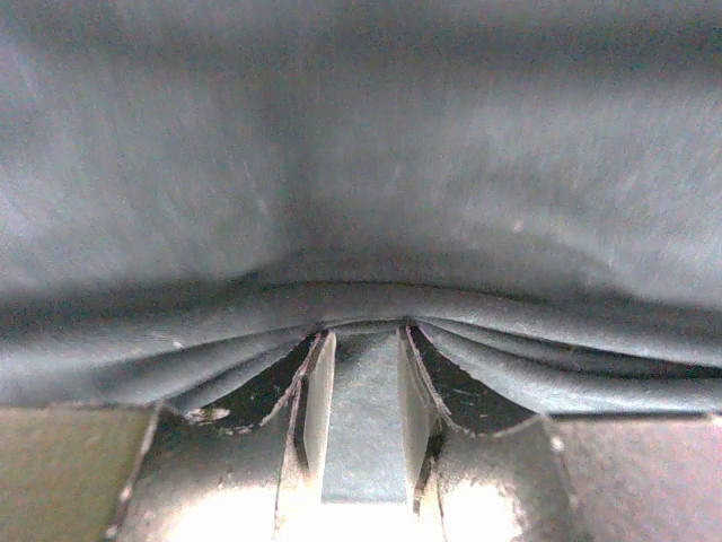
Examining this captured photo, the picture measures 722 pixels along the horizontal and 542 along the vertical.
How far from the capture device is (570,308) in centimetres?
13.6

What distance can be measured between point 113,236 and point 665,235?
155 mm

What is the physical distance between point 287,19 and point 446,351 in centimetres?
10.4

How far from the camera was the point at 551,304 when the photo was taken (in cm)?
13.5

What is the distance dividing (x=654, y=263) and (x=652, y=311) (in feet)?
0.06

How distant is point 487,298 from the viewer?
0.13 metres

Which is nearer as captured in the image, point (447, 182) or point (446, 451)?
point (446, 451)

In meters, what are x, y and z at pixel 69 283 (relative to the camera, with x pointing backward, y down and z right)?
(-0.131, 0.003, -0.089)

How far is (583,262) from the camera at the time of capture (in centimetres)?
12.9

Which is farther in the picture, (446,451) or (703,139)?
(703,139)

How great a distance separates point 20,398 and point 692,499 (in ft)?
0.61

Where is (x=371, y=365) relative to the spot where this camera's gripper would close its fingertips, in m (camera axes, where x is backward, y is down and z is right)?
(-0.001, 0.013, 0.003)

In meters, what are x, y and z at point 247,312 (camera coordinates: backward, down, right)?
(-0.133, 0.012, -0.036)

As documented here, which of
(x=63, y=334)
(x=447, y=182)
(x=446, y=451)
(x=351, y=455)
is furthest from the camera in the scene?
(x=351, y=455)

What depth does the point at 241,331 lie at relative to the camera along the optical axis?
0.442ft

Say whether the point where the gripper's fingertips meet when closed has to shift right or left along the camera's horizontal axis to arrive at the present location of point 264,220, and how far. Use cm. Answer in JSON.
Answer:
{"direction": "left", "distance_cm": 2.7}

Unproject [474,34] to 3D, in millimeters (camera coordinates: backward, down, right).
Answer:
(-92, -50, 22)

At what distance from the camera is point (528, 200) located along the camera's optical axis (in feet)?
0.39

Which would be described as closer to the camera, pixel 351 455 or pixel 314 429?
pixel 314 429

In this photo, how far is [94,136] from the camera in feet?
0.34

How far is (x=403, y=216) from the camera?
0.12 m

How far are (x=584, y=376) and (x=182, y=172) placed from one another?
14.2cm

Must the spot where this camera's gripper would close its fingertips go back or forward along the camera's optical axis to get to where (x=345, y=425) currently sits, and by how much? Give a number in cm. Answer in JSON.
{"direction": "forward", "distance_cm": 2.2}

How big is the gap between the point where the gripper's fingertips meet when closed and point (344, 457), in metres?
0.07

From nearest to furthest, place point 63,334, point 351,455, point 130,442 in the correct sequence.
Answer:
point 130,442 → point 63,334 → point 351,455

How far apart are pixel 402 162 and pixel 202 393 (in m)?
0.10

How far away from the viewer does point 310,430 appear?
0.10 meters
